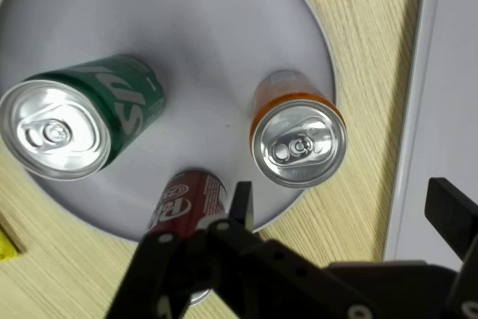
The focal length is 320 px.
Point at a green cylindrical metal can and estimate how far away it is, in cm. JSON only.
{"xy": [80, 109], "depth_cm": 16.5}
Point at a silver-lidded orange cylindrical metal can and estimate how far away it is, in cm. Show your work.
Position in the image: (298, 131)
Endpoints: (251, 124), (346, 135)
Apparent size = √((346 − 251)² + (135 − 124)²) = 96 px
Real size ≈ 5.4 cm
Distance = focal length × real size ÷ apparent size = 320 × 5.4 ÷ 96 = 18.0 cm
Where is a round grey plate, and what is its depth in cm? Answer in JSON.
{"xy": [214, 43], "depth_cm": 25.7}
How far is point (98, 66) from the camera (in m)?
0.196
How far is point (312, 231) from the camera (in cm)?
33.7
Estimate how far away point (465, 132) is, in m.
0.308
